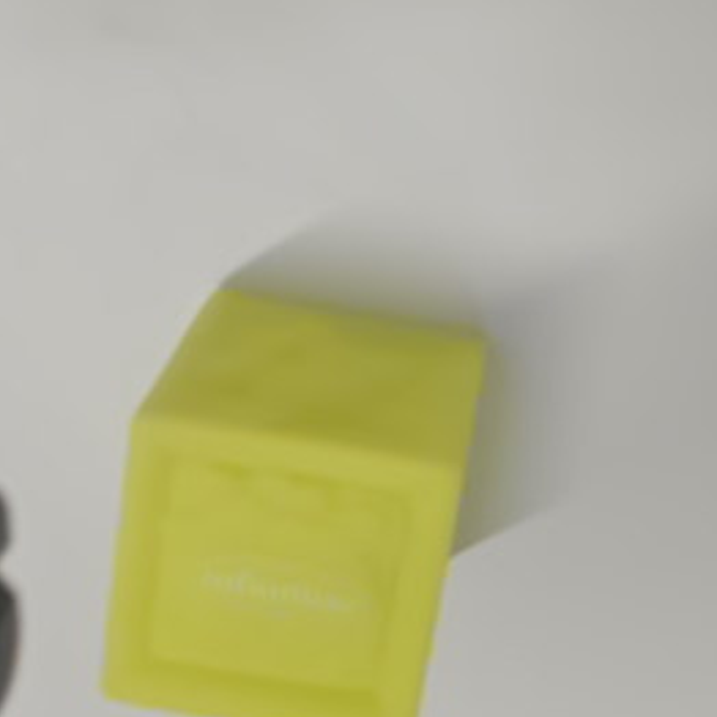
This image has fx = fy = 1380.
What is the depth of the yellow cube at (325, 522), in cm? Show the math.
Physical size ≈ 5.4 cm
Edges: (128, 487), (449, 544)
Apparent size = √((449 − 128)² + (544 − 487)²) = 326 px
Distance = focal length × physical size / apparent size = 1380 × 5.4 / 326 = 22.9 cm
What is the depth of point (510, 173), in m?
0.268
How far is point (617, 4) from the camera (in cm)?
25.8
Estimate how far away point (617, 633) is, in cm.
29.7
